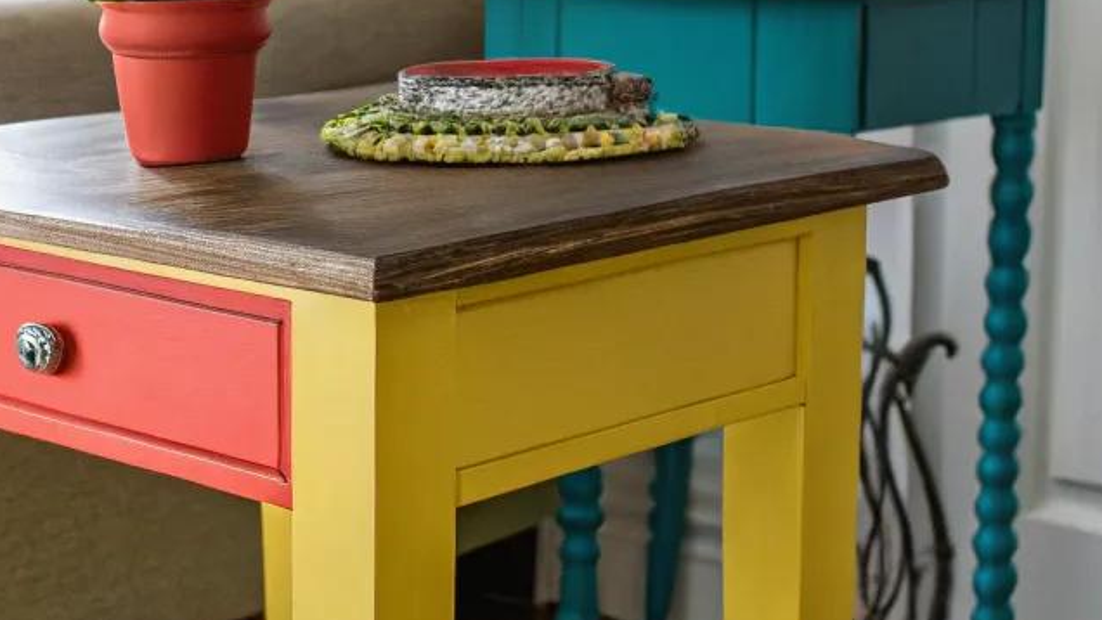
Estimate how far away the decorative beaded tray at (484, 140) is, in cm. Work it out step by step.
Edge pixels: (321, 128), (695, 145)
Actual size: about 21.4 cm
Apparent size = sqrt((695 - 321)^2 + (145 - 128)^2) = 374 px
Focal length: about 2420 px
Depth = focal length * actual size / apparent size = 2420 * 21.4 / 374 = 138.5 cm
